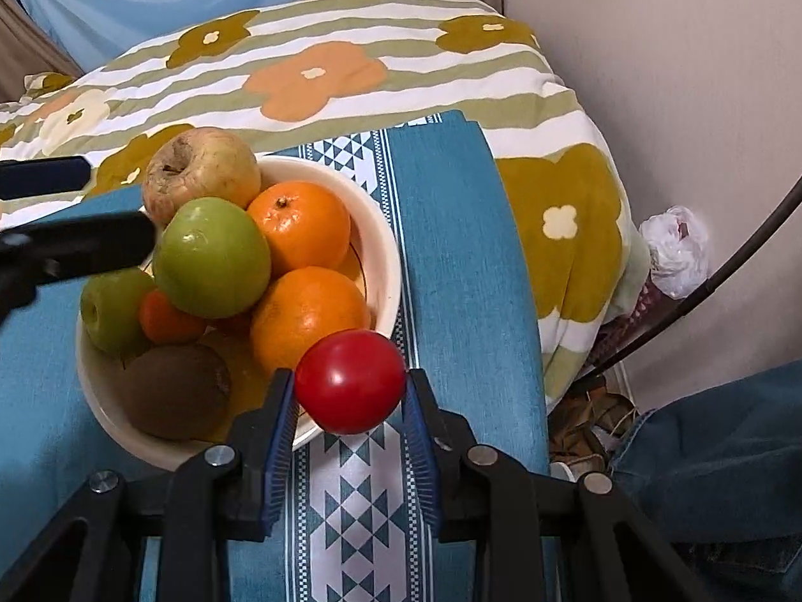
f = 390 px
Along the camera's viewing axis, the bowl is 20.9 cm out.
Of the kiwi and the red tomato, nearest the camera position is the red tomato.
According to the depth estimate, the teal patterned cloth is 14.3 cm from the camera.
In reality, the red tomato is 3.2 cm wide.
